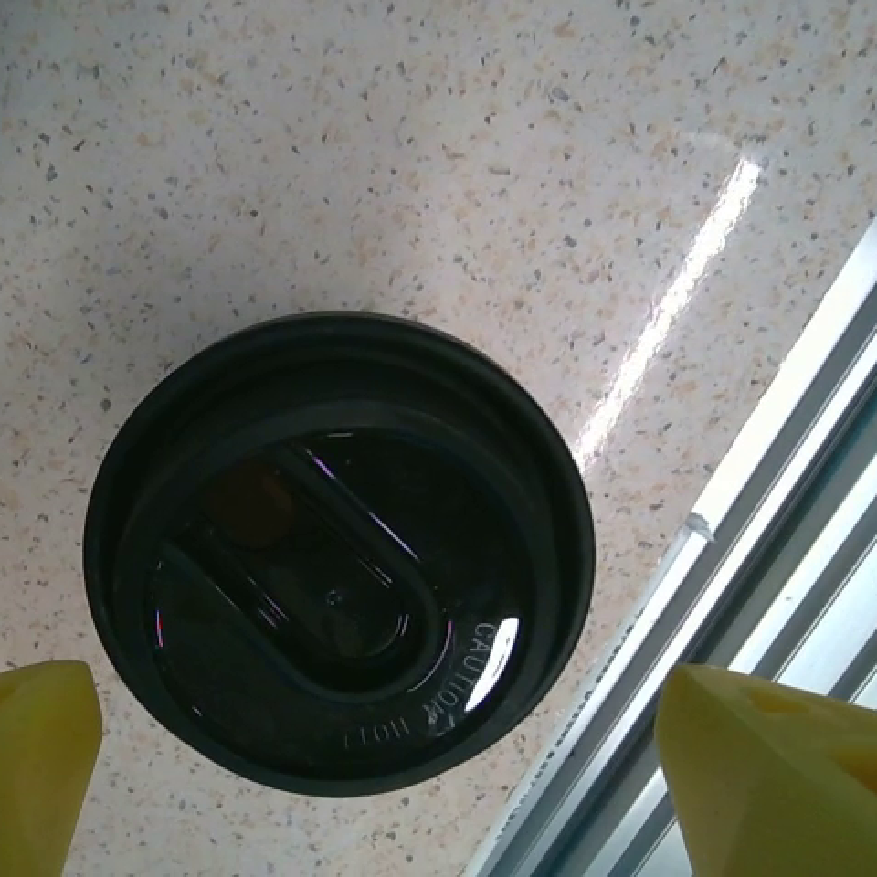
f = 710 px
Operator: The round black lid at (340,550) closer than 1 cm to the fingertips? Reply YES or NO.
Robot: NO.
